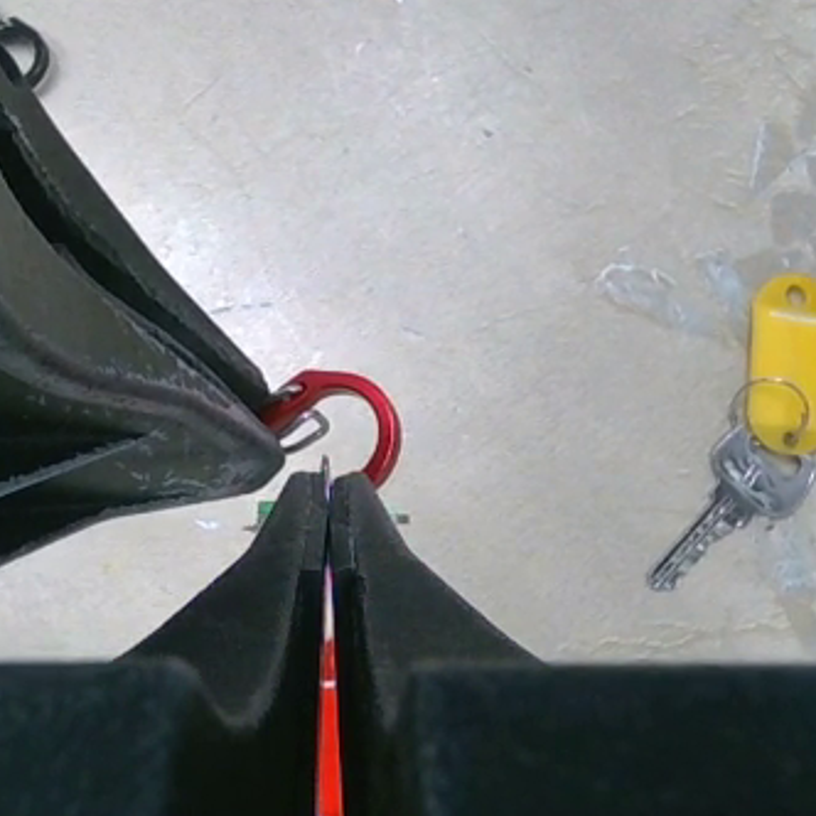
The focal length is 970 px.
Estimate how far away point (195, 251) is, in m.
0.280
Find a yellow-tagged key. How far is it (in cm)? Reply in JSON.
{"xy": [787, 394], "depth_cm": 25.0}
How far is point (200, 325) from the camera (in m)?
0.135
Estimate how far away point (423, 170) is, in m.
0.277
